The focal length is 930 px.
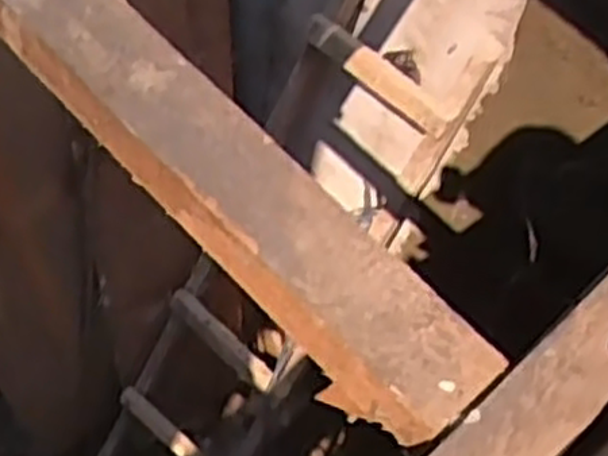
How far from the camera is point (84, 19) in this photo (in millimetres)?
497

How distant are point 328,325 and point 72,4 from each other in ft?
0.738

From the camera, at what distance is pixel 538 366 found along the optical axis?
430 mm

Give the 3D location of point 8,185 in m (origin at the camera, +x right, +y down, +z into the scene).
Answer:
(-0.661, -0.096, 2.043)

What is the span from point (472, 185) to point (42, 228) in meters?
1.030

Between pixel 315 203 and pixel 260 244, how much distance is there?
0.038m

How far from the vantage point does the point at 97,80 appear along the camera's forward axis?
482 mm

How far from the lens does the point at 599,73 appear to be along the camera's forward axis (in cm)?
159.5

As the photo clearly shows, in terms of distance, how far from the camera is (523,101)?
1819 millimetres

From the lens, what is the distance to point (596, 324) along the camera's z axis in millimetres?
446

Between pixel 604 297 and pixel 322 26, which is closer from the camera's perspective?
pixel 604 297

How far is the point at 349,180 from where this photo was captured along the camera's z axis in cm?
238.2

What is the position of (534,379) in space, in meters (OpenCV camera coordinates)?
(0.102, 0.067, 0.426)

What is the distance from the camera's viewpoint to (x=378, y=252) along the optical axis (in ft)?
1.502

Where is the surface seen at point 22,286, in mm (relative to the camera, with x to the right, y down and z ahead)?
(-721, 149, 2348)

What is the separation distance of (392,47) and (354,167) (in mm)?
429

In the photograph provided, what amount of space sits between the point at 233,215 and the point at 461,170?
5.438 ft

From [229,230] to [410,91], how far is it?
1.411m

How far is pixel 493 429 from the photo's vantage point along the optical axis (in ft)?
1.342
